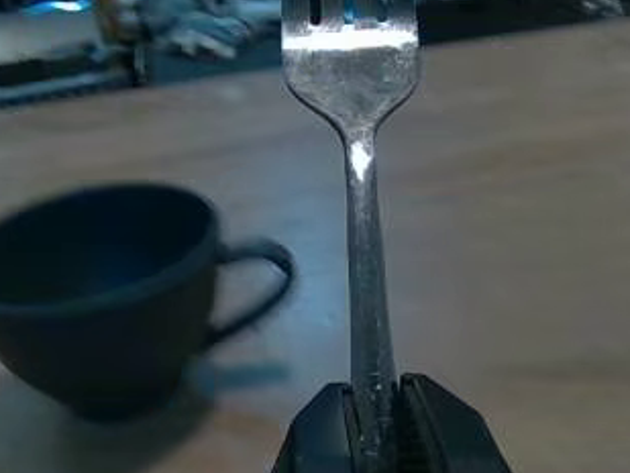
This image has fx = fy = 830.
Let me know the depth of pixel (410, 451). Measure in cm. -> 9.0
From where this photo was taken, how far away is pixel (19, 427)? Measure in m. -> 0.317
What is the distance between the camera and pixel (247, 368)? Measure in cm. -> 33.8
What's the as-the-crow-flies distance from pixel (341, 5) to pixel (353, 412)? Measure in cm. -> 8.3
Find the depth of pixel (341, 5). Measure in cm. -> 15.1
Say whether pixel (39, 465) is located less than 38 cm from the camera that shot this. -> Yep
